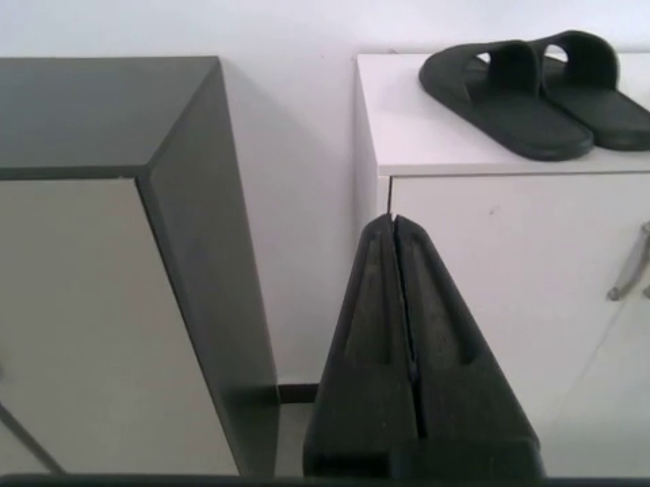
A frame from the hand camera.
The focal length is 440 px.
> Tell me the distance from the viewpoint to point (x=88, y=176). Measure in centimeters.
32.6 centimetres
> How do point (x=54, y=422) and point (x=50, y=79) compare, which is closer to the camera?
point (x=50, y=79)
> How far away from the viewer does point (x=494, y=25) sit (centimeters)?
47.6 centimetres
> Can you tell how far point (x=257, y=374) is from the camera (centimeters)?
72.7 centimetres
> How far apart are point (x=54, y=422) and point (x=604, y=468) in real space, point to point (centimeters)?
77.4 centimetres
> Find the depth of point (x=42, y=71). Measure in centimeters.
47.3 centimetres
> Camera-to-point (x=604, y=468) range (centimeters)?
65.7 centimetres
